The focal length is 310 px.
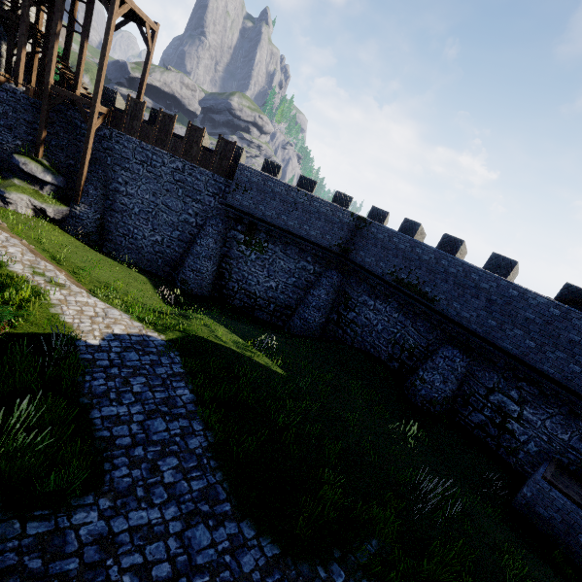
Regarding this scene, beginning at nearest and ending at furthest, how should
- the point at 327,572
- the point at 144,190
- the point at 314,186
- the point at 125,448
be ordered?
1. the point at 327,572
2. the point at 125,448
3. the point at 144,190
4. the point at 314,186

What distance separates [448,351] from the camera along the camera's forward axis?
14485 mm

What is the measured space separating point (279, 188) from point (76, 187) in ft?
42.1

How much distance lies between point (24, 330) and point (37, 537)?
19.9ft

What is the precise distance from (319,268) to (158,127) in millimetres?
13215

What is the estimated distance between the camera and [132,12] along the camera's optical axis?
18.3 metres

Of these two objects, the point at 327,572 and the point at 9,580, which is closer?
the point at 9,580

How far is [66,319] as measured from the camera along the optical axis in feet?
32.2

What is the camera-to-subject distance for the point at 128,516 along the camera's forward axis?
5.55 m

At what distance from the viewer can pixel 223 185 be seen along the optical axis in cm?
1969

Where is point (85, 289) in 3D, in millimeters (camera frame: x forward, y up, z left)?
(12437, 78, 8305)

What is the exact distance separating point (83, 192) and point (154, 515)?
20.6m

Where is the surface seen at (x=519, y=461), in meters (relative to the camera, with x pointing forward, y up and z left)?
(12.76, -6.95, -9.33)

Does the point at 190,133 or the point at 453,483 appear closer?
the point at 453,483

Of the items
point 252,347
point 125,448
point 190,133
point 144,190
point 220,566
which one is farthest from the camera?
point 144,190

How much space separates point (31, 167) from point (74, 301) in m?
13.6

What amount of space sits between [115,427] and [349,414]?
309 inches

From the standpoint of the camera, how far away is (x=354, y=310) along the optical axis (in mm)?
19199

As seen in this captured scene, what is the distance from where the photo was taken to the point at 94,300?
37.9 feet

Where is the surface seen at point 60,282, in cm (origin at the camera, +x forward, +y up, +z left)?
(1161, 33, 867)

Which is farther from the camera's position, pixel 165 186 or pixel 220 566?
pixel 165 186

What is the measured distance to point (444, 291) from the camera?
49.2ft

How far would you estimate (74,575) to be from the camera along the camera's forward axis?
4.41 m
